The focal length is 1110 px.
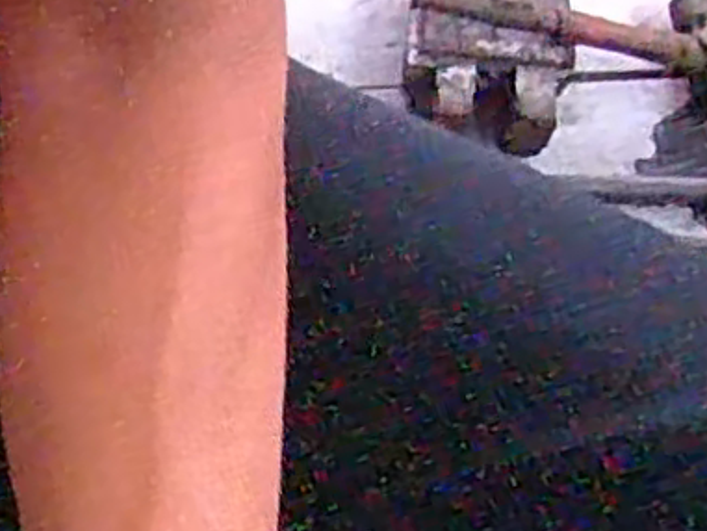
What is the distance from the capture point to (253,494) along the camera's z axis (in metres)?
0.265

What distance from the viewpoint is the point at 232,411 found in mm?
257

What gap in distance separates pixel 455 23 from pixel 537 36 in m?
0.062

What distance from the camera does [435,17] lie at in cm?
86.3

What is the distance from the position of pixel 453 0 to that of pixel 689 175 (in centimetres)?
22.5

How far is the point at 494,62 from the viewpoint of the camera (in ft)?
2.772

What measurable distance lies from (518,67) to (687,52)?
0.151 m

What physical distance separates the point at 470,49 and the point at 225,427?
24.99 inches

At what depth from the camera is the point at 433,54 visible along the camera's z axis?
858 millimetres

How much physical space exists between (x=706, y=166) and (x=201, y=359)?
0.702m

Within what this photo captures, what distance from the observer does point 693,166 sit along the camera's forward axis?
876mm

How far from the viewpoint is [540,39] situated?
84.3 cm

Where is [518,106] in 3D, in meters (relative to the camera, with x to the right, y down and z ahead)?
(0.124, -0.120, 0.848)

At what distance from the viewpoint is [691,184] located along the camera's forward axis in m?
0.870

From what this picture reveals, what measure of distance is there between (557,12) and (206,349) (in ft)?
2.188

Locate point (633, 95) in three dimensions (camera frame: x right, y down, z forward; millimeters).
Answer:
(224, -137, 907)

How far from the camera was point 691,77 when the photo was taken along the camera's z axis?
893 millimetres

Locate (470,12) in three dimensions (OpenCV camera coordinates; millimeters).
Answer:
(90, -197, 863)
